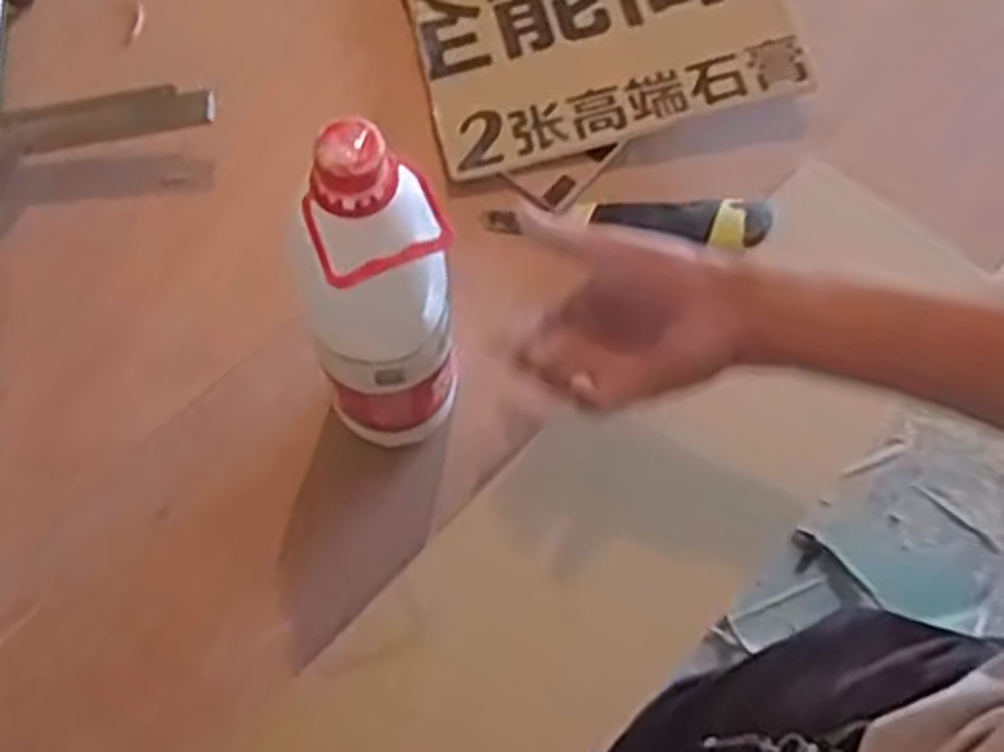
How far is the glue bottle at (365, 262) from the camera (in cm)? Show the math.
Opposite edges: (371, 121), (383, 448)
Actual size ≈ 18.7 cm
Apparent size = √((383 − 371)² + (448 − 121)²) = 327 px
Focal length ≈ 1070 px
Depth = focal length × actual size ÷ apparent size = 1070 × 18.7 ÷ 327 = 61.2 cm
